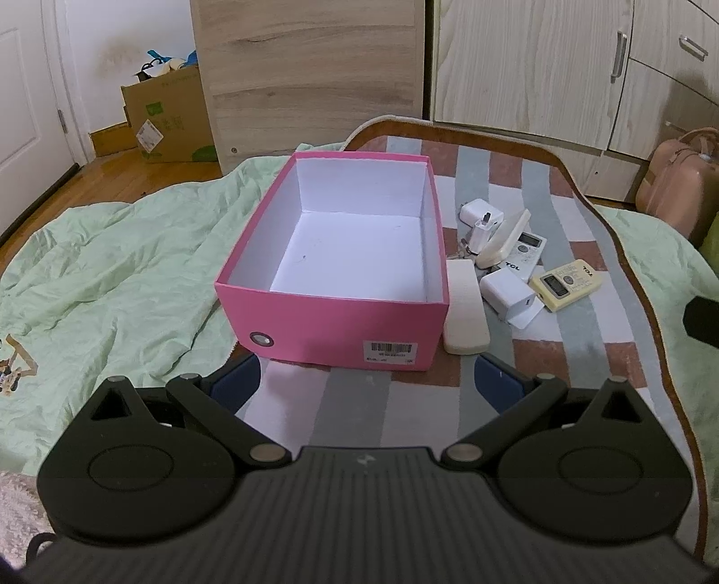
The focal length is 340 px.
what is distance between the surface at column 592, row 42 and the surface at column 621, row 191
Answer in centimeters. A rough figure will do. Tell me briefly.
=> About 37cm.
Let me know the depth of the surface at column 592, row 42. Answer in centimeters. A rough figure will do. Tell me briefly.
=> The depth is 38cm.
Which of these is closer to the viewer: the surface at column 515, row 155 or the surface at column 106, row 347? Tell me briefly.
=> The surface at column 106, row 347 is nearer.
Which one is closer up, the surface at column 431, row 37 or the surface at column 621, row 191? Tell me briefly.
=> Should be the surface at column 431, row 37.
The surface at column 337, row 68 — depth in centimeters? A rough figure will do. Tell me briefly.
=> 53cm from the camera.
